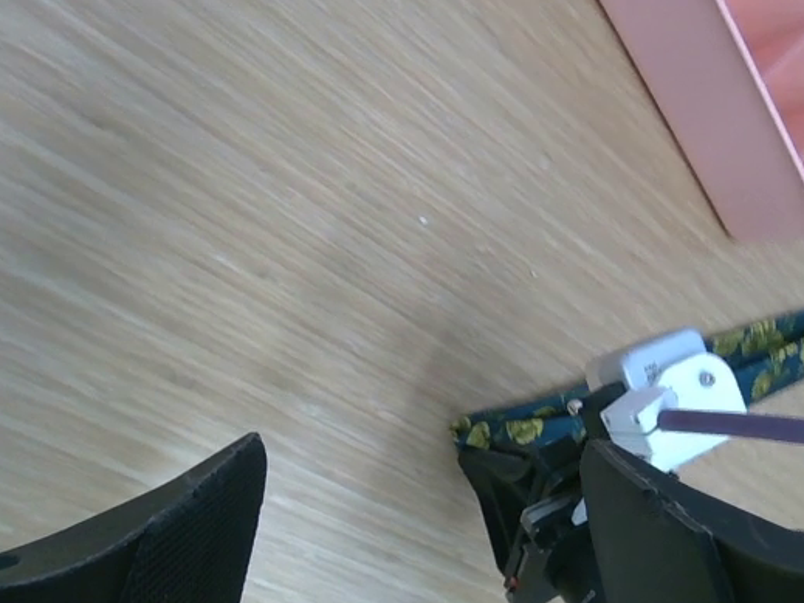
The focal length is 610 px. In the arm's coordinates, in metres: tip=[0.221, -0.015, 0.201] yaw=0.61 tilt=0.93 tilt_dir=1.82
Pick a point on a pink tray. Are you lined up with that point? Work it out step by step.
Pink tray: pixel (752, 78)
Spot straight below the gripper: (272, 393)
Gap right in the image ≈ 0.267 m
Gap up in the image ≈ 0.186 m
Image right, in the arm's axes = (cos(yaw), sin(yaw)) = (cos(0.61), sin(0.61)) = (0.820, 0.573)
Image up, in the arm's axes = (-sin(yaw), cos(yaw)) = (-0.573, 0.820)
Move = gap right · image right + gap up · image up = 0.267 · (0.820, 0.573) + 0.186 · (-0.573, 0.820) = (0.112, 0.306) m
New position = tip + move = (0.221, -0.015) + (0.112, 0.306) = (0.333, 0.291) m
Distance to move = √(0.112² + 0.306²) = 0.326 m
Lined up (within 0.02 m)? 0.326 ≥ 0.02, so no
